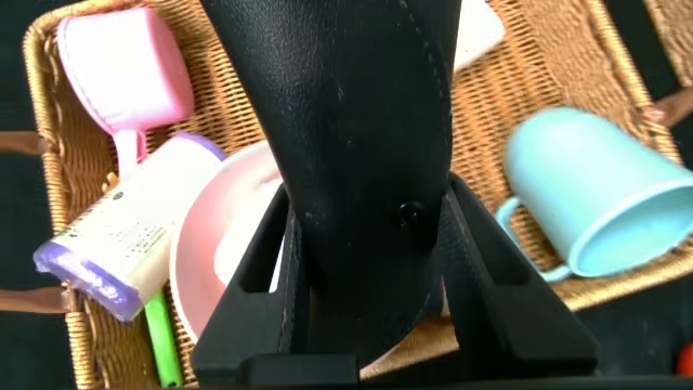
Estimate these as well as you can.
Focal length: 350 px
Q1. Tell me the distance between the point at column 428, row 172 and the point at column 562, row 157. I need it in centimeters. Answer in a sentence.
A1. The distance from the point at column 428, row 172 to the point at column 562, row 157 is 16.4 cm.

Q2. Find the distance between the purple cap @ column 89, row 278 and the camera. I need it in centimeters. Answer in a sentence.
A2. Measured from the camera, the purple cap @ column 89, row 278 is 17.3 cm away.

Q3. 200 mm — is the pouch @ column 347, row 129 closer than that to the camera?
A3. Yes.

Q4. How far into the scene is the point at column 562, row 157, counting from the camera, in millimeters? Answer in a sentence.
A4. The estimated depth of the point at column 562, row 157 from the camera is 215 mm.

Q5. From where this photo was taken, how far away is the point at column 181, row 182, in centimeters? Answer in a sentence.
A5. The estimated depth of the point at column 181, row 182 from the camera is 20.5 cm.

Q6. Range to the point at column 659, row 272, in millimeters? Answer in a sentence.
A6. From the lens, the point at column 659, row 272 is about 212 mm away.

